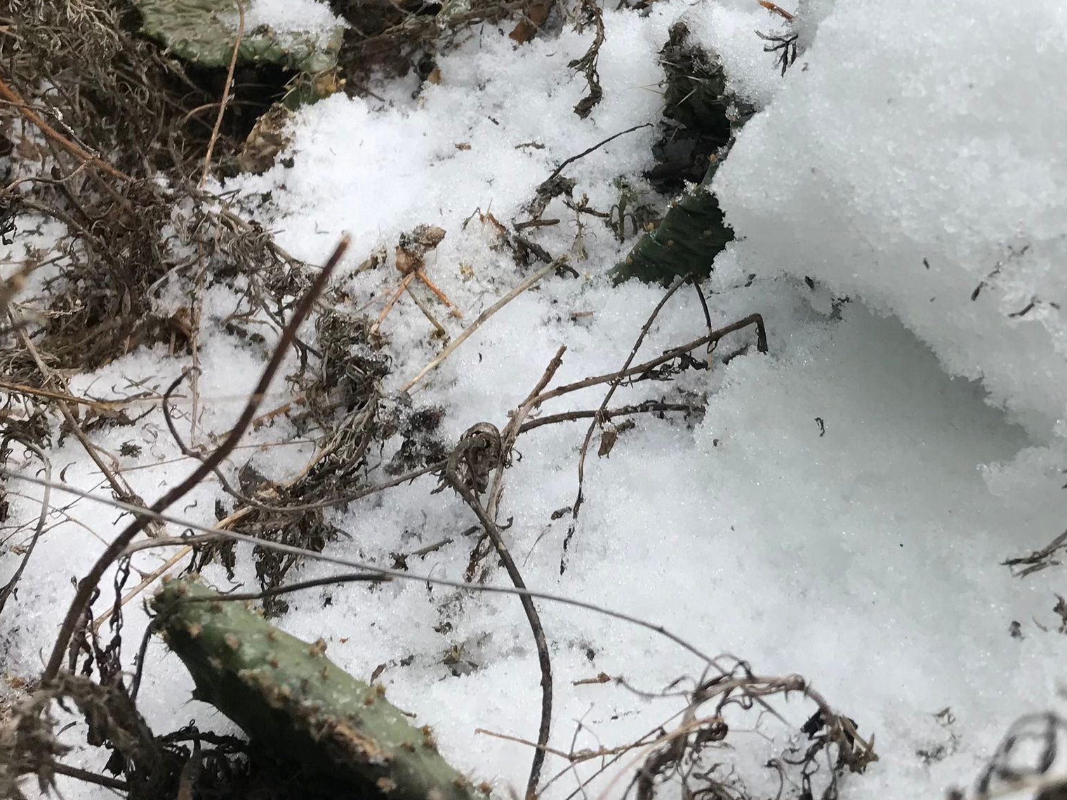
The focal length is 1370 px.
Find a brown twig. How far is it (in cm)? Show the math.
Position in the image: (195, 474)
Edges: (43, 680), (347, 241)
Apparent span = √((347 - 43)² + (680 - 241)²) = 534 px
Physical span ≈ 11.9 cm
Distance = focal length · physical span / apparent span = 1370 · 11.9 / 534 = 30.5 cm
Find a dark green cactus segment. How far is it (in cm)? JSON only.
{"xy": [313, 709], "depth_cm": 31.1}
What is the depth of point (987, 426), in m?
0.36
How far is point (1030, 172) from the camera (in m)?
0.32
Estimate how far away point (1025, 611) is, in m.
0.34
